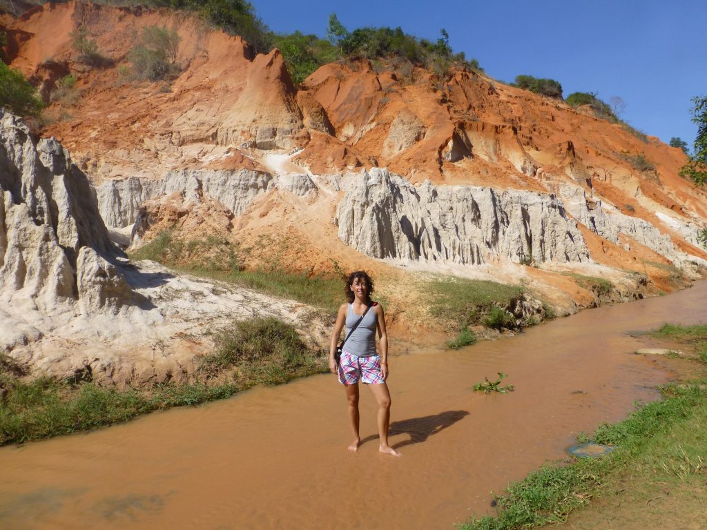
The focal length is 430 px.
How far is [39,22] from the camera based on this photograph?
37219mm

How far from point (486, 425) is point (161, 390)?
5.28 meters

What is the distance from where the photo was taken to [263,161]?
24.8 m

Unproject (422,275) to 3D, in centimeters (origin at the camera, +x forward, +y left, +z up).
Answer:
(1709, -274, -40)

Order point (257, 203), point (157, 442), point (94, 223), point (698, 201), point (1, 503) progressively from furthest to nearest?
1. point (698, 201)
2. point (257, 203)
3. point (94, 223)
4. point (157, 442)
5. point (1, 503)

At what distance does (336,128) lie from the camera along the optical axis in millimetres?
34844

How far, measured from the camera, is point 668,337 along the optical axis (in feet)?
37.3

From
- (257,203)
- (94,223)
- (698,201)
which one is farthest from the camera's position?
(698,201)

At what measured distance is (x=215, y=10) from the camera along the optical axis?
3784cm

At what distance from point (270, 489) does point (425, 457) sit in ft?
5.53

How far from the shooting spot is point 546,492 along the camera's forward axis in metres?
3.63

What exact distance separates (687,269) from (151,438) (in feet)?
132

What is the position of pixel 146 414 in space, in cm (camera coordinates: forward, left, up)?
(671, 323, -234)

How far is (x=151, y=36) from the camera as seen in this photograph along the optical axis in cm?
3572

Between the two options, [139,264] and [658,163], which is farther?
[658,163]

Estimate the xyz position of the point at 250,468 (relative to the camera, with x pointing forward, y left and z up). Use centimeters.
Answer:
(467, 112, -222)

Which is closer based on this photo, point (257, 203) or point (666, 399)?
point (666, 399)

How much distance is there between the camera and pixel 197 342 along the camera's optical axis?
8648 mm

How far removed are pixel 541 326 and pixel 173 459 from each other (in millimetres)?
13084

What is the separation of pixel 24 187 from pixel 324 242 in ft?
34.4

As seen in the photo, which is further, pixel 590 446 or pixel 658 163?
pixel 658 163

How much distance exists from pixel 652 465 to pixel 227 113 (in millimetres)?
28005

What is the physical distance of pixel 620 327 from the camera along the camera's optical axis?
13.9 metres
